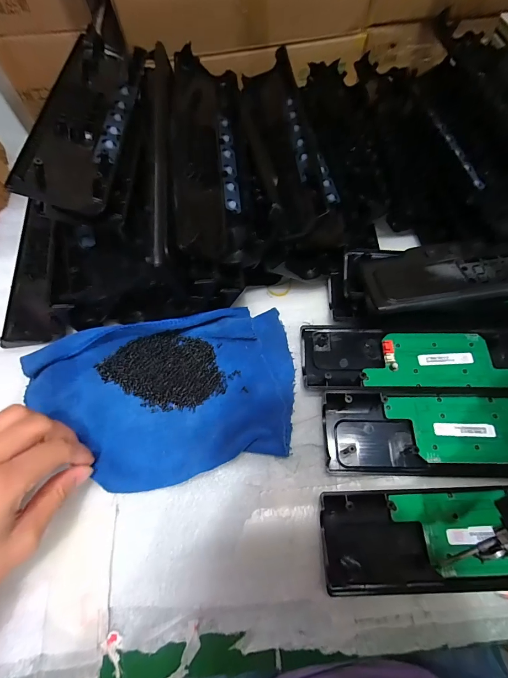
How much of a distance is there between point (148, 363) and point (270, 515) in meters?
0.17

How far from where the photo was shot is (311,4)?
2.419 ft

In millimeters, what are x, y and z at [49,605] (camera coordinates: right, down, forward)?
(-153, 199, 244)

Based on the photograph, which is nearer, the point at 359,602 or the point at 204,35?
the point at 359,602

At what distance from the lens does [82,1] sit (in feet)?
2.64

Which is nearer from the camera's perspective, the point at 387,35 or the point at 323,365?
the point at 323,365

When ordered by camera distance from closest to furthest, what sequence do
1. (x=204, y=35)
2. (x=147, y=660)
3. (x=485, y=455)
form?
(x=147, y=660) < (x=485, y=455) < (x=204, y=35)

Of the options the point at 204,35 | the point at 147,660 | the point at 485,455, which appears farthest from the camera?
the point at 204,35

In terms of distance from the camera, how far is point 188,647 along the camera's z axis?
23.3cm

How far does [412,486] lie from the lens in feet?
0.87

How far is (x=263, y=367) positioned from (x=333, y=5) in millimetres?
901

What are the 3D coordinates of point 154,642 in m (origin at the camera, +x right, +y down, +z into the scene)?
(-0.072, 0.220, 0.235)

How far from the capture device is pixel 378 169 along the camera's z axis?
38.8cm

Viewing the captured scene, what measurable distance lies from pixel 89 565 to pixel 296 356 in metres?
0.24

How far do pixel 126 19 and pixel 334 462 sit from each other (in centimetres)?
96.0

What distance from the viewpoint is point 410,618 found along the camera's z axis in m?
0.23

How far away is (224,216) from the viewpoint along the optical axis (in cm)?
30.8

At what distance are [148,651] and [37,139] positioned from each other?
15.85 inches

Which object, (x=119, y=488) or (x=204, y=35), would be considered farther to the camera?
(x=204, y=35)

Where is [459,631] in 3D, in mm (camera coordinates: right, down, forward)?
(146, 207, 229)

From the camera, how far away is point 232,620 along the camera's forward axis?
23.9 centimetres

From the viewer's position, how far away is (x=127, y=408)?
300 mm

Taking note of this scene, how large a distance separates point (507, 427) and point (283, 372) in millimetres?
193
